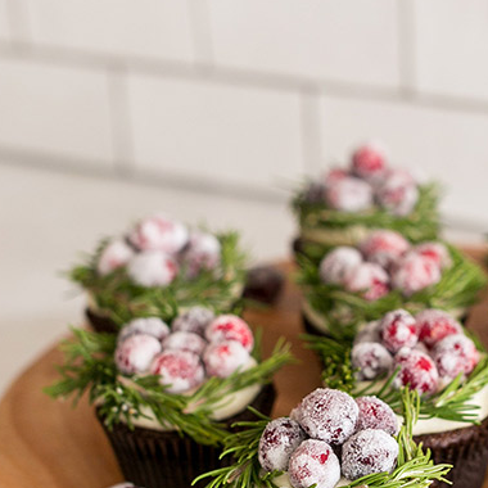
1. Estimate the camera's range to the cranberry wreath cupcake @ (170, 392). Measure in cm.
88.3 centimeters
